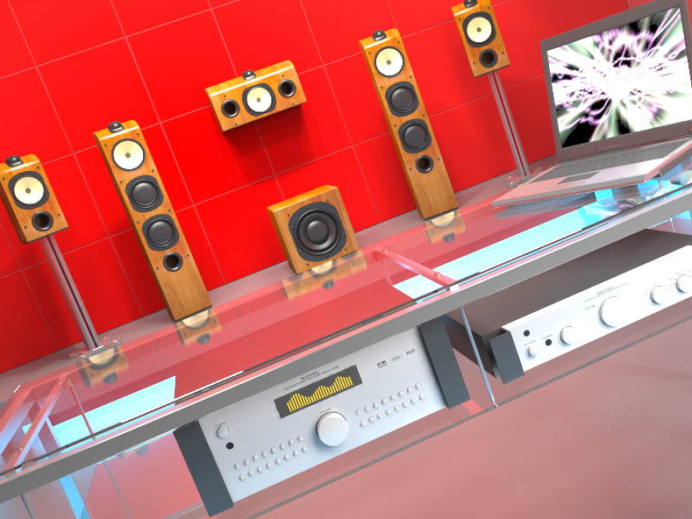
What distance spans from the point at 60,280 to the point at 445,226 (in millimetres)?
2868

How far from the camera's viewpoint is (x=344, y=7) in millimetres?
4542

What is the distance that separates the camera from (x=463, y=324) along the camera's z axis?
133 cm

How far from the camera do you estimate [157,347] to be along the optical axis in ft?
4.80

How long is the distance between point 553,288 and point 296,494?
56 cm

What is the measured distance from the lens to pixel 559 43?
167cm

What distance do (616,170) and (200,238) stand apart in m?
3.41

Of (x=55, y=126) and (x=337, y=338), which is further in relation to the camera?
(x=55, y=126)

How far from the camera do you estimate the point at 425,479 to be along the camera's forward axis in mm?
2069

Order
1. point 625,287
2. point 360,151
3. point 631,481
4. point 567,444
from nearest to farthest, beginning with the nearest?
point 625,287 → point 631,481 → point 567,444 → point 360,151

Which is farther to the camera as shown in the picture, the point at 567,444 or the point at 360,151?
the point at 360,151

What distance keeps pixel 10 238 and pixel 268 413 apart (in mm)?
3636

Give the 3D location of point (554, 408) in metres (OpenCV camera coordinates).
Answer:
(0.59, 0.42, 2.18)

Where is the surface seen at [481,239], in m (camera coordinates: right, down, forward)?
(0.24, -0.03, 1.36)

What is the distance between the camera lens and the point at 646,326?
1.28 meters

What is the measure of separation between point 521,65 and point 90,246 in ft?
9.19

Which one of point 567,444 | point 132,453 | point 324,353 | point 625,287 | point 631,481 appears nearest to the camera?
point 324,353

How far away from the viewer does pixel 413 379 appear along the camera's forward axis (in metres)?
1.21

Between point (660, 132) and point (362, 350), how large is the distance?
31.0 inches

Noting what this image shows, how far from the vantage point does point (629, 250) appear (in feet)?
4.57

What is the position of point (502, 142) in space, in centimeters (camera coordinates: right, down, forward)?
(99, -73, 483)

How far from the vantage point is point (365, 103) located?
4.63 meters

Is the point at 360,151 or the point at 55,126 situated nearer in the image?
the point at 55,126
